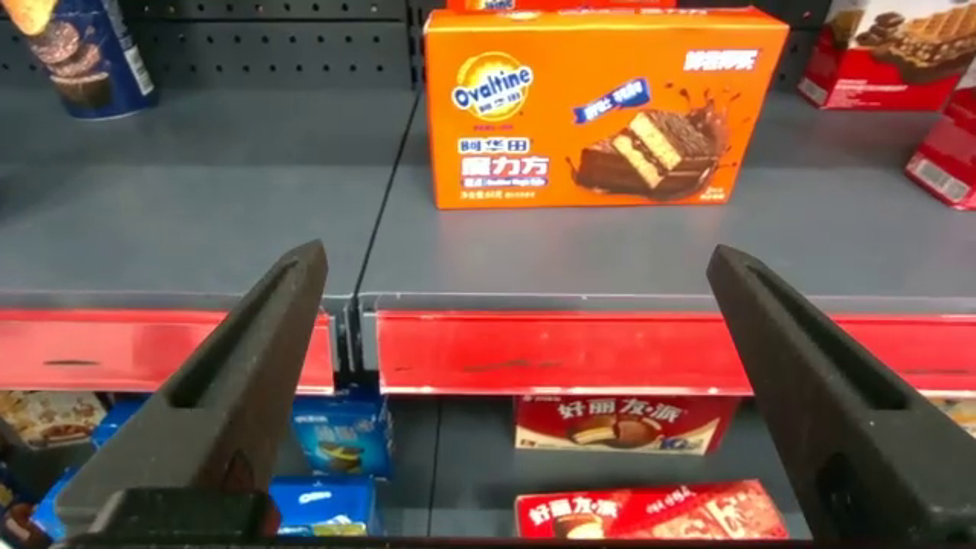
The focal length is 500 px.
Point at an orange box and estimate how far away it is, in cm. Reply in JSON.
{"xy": [595, 105], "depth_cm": 25.9}
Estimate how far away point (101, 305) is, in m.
0.247
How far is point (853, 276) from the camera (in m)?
0.254
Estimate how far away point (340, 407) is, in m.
0.525
